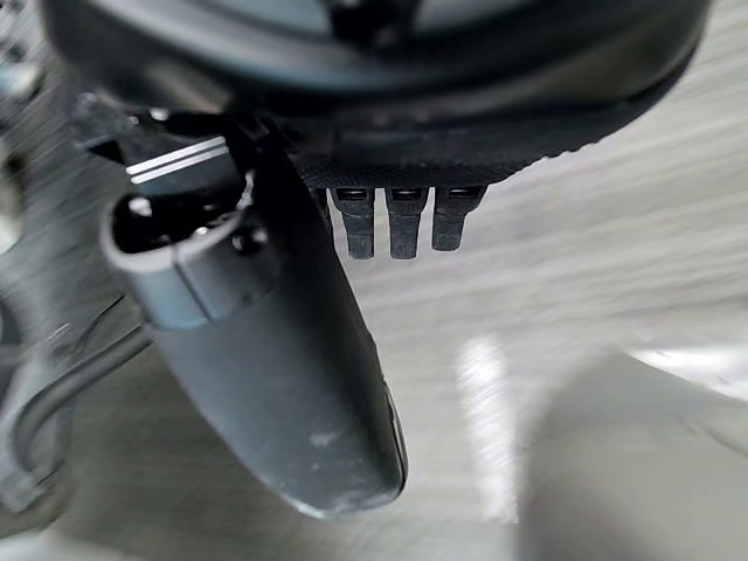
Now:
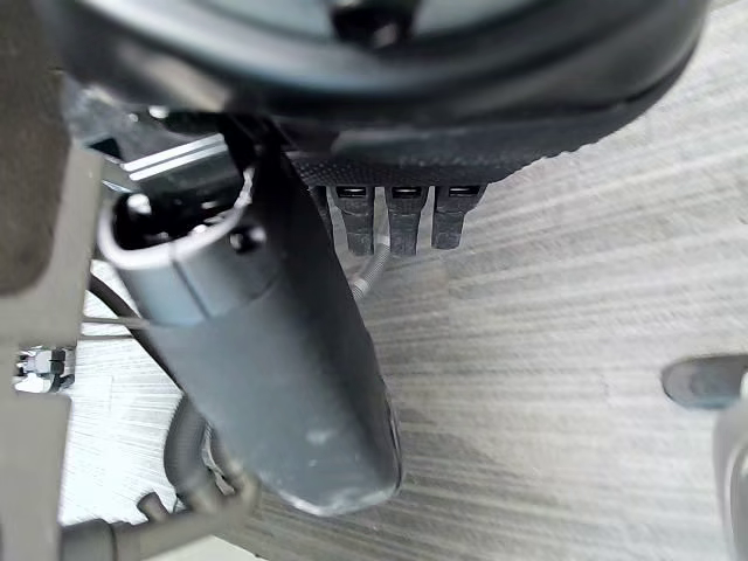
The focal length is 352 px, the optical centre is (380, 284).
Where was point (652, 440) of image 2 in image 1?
[430, 422]
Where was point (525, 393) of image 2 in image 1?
hidden
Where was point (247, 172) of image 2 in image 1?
on the gripper
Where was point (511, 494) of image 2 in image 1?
hidden
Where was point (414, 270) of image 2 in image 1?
hidden
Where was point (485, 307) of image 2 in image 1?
hidden
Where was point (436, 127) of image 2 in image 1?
on the gripper
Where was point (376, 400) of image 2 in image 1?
on the gripper
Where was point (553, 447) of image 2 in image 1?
hidden
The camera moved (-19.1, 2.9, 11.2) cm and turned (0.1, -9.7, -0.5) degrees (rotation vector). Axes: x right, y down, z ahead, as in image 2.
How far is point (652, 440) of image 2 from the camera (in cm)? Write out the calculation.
Match in image 1: (430, 422)
Lens distortion: small
Without the rotation = (430, 422) rotated by (-0.1, 9.7, 0.5) degrees = (492, 429)
Disparity in x = 492 - 652 = -160 px
Pixels from centre = 492 - 380 = 112 px
Depth = (focal length * move right - pixels from centre * move ahead) / disparity = (352 * (-19.1) - 112 * 11.2) / (-160) = (-6723.2 - 1254.4) / (-160) = -7977.6 / (-160) = 49.9 cm
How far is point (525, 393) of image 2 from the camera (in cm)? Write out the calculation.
Match in image 1: hidden, so can't triangulate
Estimated depth: about 59.7 cm
